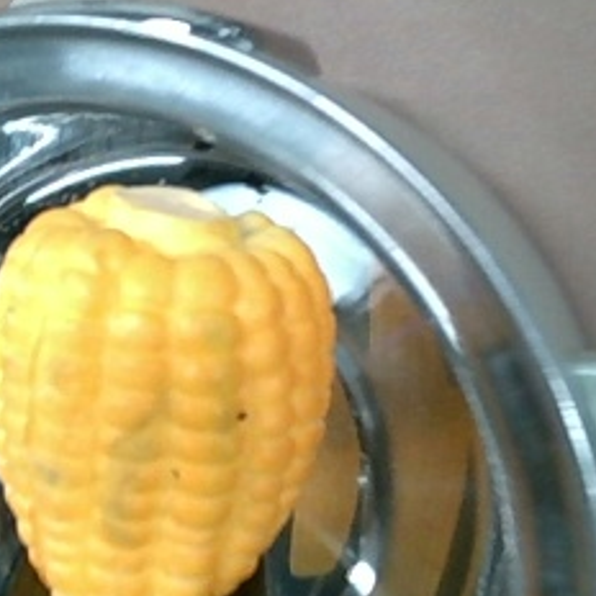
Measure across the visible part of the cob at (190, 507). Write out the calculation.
True size ≈ 3.8 cm
Opposite edges: (8, 507), (294, 507)
Apparent size = 294 − 8 = 286 px
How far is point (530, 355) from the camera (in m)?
0.167
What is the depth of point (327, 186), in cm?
17.5
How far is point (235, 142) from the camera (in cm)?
18.1
